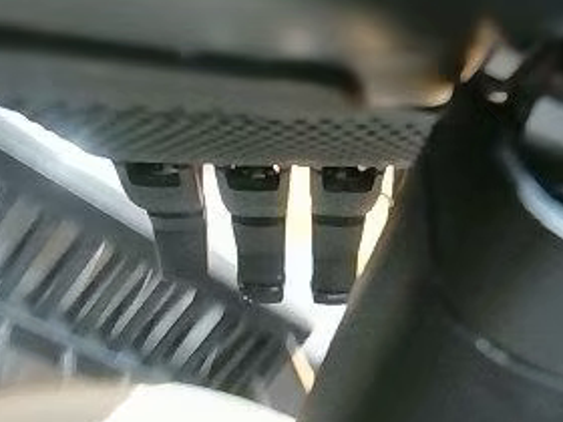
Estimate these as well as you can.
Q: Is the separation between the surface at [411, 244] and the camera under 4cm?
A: no
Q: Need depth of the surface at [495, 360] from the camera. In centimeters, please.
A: 4.8cm
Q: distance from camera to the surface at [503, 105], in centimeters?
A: 5.5cm
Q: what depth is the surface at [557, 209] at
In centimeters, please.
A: 4.9cm
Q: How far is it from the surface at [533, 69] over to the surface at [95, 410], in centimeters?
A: 12.4cm
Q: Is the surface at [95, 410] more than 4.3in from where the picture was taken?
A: yes
